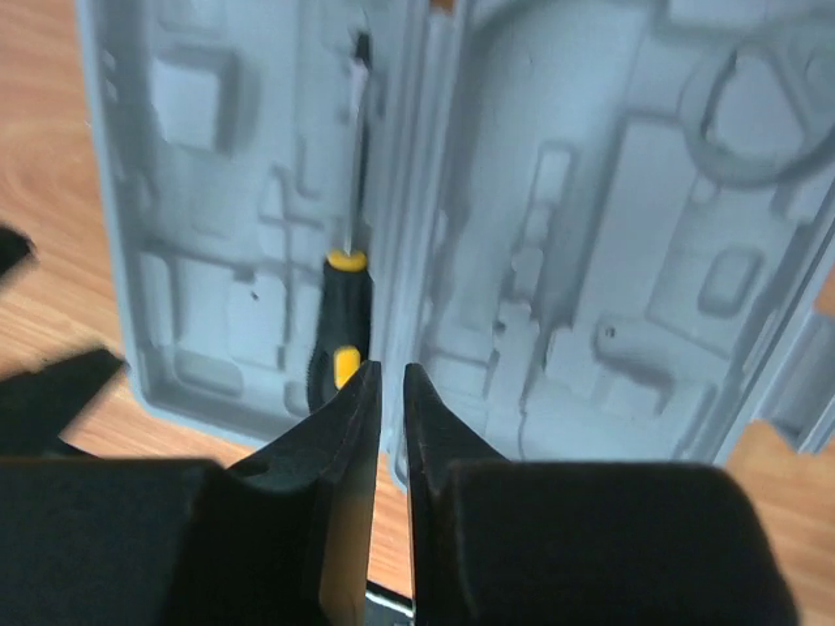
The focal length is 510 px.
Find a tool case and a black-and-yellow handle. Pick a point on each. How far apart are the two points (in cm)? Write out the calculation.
Tool case: at (598, 218), depth ≈ 17.2 cm
Black-and-yellow handle: at (343, 331), depth ≈ 19.5 cm
Difference in the image plane ≈ 9.8 cm
Depth difference = 19.5 - 17.2 = 2.3 cm
Straight-line distance = sqrt(difference in the image plane^2 + depth difference^2) = sqrt(9.8^2 + 2.3^2) = 10.1 cm
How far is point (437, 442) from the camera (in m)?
0.09
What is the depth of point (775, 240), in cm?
15.9
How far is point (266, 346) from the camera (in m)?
0.23
